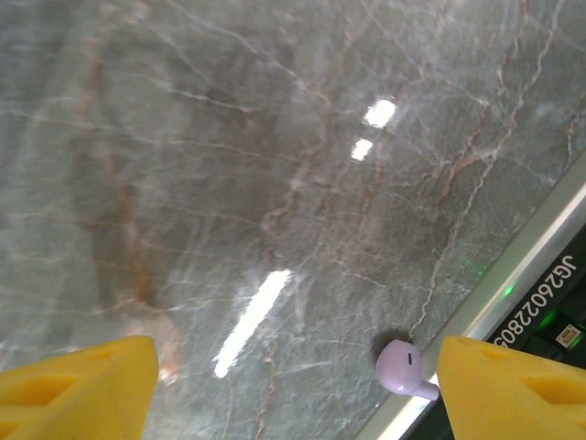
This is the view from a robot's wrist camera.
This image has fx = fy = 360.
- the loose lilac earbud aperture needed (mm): 14
